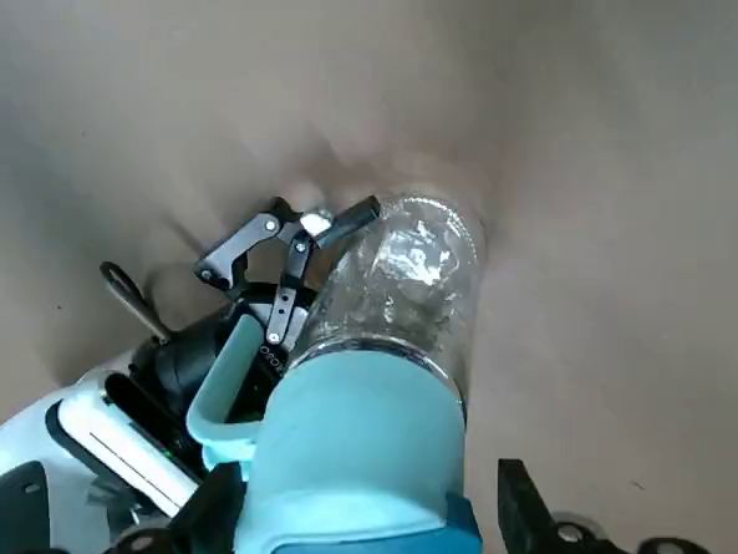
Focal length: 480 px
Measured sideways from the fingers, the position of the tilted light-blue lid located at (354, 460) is 0.2 cm to the left.
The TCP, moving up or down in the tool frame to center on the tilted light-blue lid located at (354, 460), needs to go 2.1 cm up.
